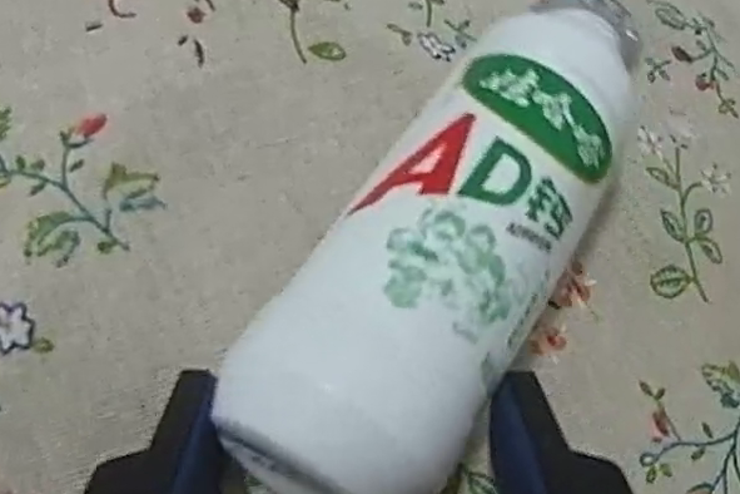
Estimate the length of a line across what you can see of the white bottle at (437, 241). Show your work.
Actual size ≈ 3.6 cm
Edges: (363, 186), (540, 318)
Apparent size = √((540 − 363)² + (318 − 186)²) = 221 px
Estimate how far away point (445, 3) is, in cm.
17.8
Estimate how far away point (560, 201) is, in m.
0.129
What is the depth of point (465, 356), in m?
0.111
